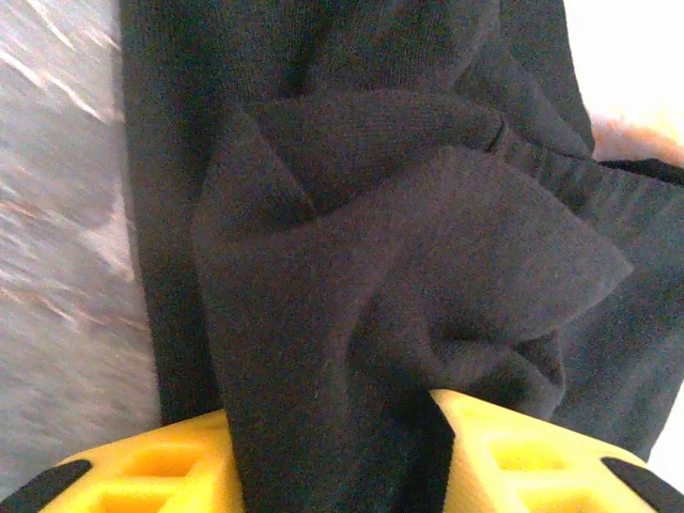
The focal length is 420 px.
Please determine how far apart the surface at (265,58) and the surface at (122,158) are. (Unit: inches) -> 1.3
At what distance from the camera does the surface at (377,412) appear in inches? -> 3.6
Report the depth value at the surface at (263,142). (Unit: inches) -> 3.1
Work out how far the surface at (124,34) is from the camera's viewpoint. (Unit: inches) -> 2.7
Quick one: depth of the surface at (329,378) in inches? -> 3.1
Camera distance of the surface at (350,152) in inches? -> 3.5
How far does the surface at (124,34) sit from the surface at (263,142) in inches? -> 1.1
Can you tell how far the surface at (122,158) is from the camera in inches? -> 2.8
